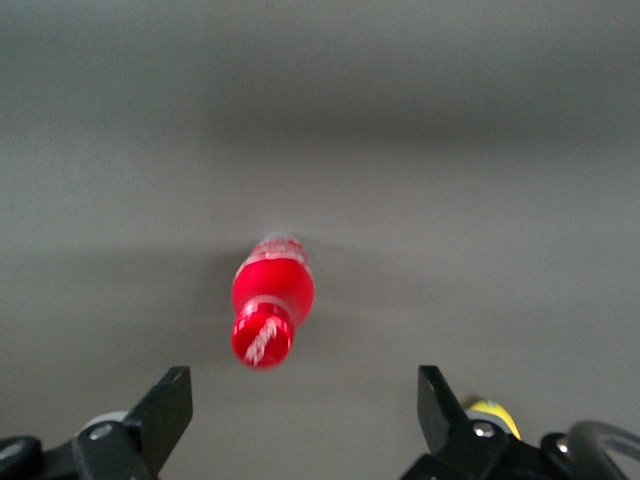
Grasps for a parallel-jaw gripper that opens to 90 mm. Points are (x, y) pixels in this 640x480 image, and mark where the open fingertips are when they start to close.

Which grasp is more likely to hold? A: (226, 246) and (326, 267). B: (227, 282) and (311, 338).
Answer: B

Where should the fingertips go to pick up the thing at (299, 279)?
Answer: [[217, 293], [317, 311]]

